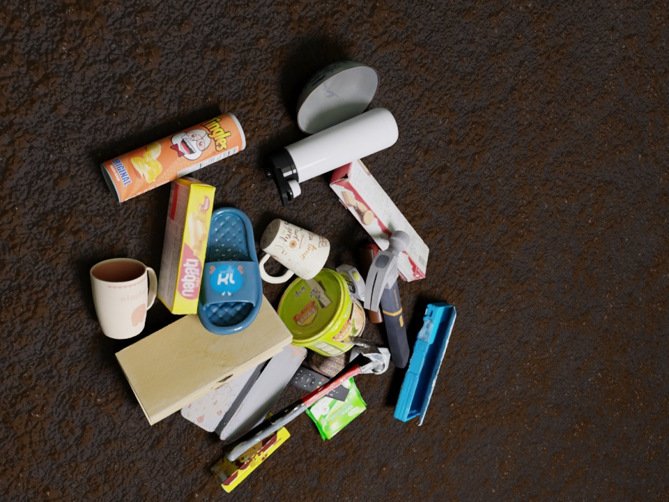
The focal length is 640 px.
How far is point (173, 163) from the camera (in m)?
0.931
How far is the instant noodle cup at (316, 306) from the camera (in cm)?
111.7
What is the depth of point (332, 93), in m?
1.016
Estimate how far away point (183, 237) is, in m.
0.966
